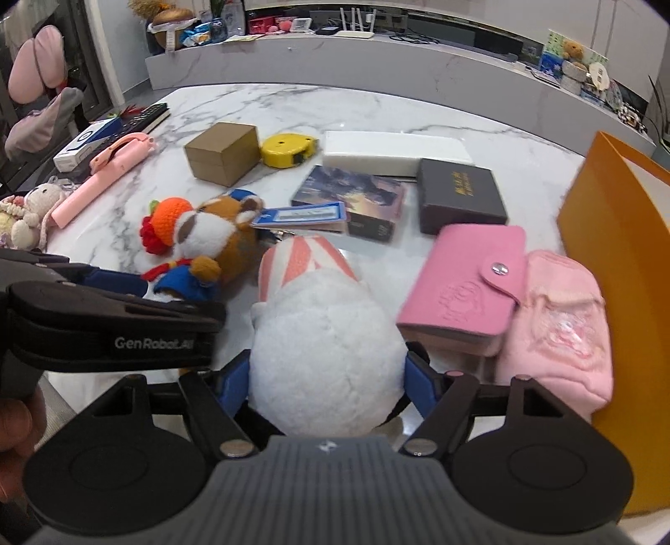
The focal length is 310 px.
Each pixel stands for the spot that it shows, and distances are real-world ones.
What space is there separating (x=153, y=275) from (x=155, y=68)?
257.4 centimetres

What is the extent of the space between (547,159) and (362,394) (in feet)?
1.502

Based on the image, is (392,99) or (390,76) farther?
(390,76)

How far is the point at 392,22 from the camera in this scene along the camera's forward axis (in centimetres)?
129.2

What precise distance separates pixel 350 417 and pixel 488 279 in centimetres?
12.9

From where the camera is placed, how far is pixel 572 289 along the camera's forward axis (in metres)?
0.174

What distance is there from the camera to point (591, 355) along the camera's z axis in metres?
0.147

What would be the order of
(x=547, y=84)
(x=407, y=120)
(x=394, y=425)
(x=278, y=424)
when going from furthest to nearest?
(x=547, y=84) → (x=407, y=120) → (x=394, y=425) → (x=278, y=424)

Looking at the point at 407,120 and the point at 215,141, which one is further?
the point at 407,120

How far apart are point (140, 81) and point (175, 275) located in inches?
111.61

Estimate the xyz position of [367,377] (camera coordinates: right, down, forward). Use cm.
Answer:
(1.4, 3.5, 11.1)

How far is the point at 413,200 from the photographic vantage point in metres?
0.290

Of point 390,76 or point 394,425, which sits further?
point 390,76

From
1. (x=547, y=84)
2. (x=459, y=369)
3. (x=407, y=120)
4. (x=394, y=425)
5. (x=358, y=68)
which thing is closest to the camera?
(x=394, y=425)

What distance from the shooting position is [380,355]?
0.116m

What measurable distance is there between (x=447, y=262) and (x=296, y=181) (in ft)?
0.588

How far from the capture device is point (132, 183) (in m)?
0.338

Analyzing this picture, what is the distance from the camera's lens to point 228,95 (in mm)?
497

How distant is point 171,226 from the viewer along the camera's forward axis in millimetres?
236

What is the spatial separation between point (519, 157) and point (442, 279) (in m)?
0.297

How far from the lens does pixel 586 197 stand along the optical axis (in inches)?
8.52

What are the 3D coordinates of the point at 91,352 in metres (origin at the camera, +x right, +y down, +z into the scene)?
(-0.092, 0.027, 0.094)

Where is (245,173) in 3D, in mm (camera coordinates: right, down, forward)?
(-93, -120, 323)
